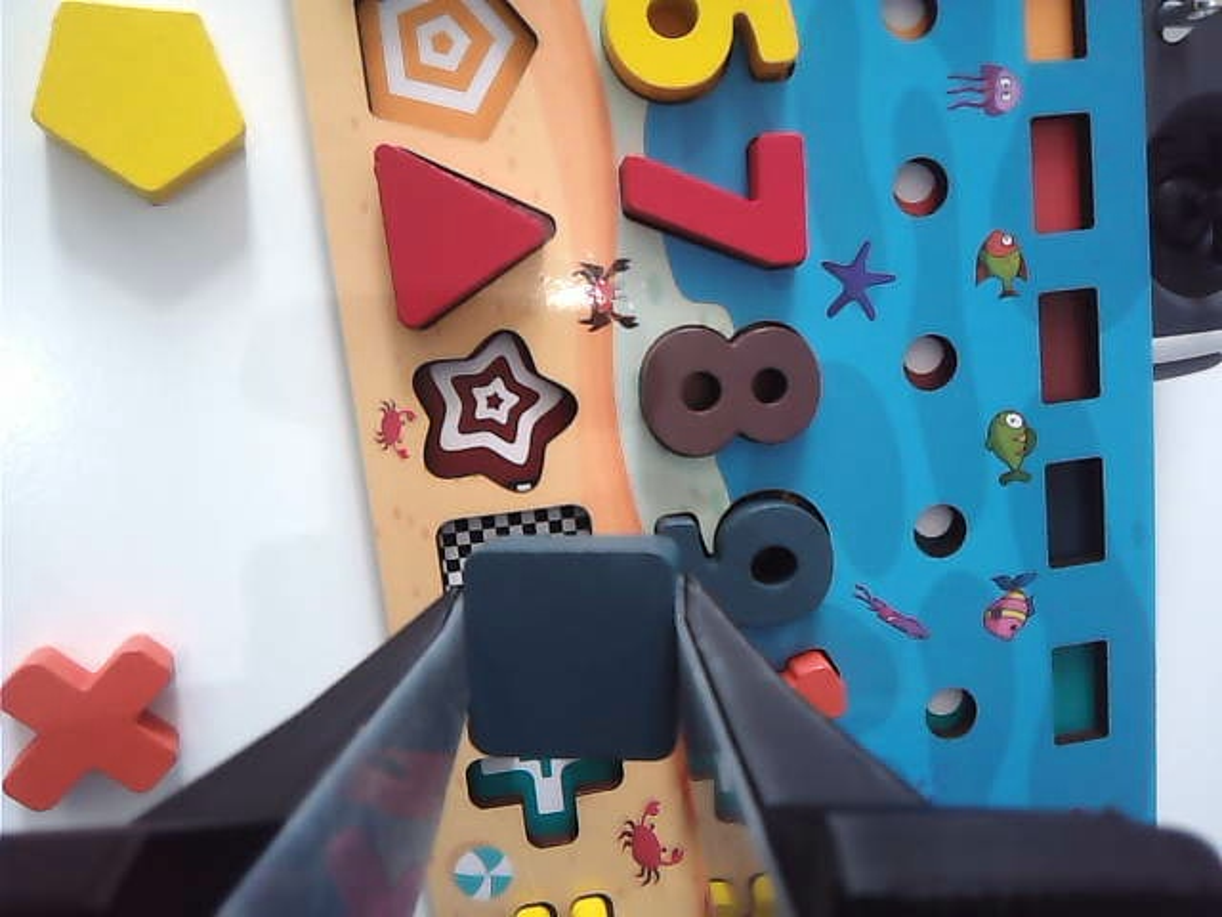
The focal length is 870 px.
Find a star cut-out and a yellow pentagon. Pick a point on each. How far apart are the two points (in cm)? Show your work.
Star cut-out: pixel (493, 409), depth ≈ 18.9 cm
Yellow pentagon: pixel (134, 86), depth ≈ 15.8 cm
Offset across the image ≈ 8.3 cm
Depth offset = 18.9 − 15.8 = 3.1 cm
Total distance = √(offset across the image² + depth offset²) = √(8.3² + 3.1²) = 8.9 cm
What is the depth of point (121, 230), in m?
0.170
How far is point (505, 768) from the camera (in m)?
0.200
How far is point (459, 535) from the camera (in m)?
0.190
